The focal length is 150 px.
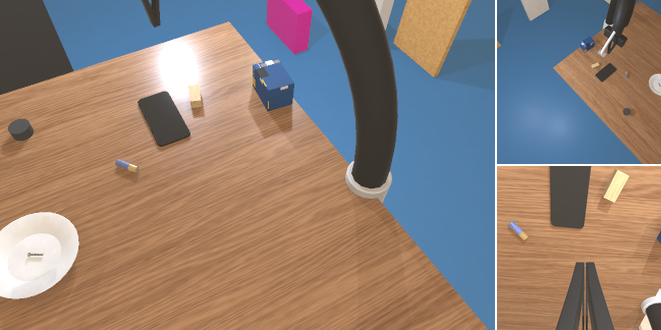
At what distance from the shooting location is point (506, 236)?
1.227ft

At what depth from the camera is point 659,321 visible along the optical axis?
440mm

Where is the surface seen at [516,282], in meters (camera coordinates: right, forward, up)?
(-0.194, 0.469, -0.105)

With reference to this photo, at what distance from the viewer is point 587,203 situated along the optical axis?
32.1 centimetres

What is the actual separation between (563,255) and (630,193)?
22.5 centimetres

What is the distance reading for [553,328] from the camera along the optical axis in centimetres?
62.2

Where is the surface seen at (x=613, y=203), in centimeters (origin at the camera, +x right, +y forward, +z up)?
(7.7, 31.9, 9.8)

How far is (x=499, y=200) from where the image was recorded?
0.323m

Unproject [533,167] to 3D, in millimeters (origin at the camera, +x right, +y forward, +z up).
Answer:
(-88, 283, 156)

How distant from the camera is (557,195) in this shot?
1.000 feet

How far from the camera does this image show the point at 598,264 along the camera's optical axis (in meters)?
0.421

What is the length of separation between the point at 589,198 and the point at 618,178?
2.77 inches

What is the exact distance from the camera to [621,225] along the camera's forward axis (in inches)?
13.75

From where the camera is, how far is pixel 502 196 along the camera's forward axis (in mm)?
317

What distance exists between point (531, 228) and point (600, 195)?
182 millimetres
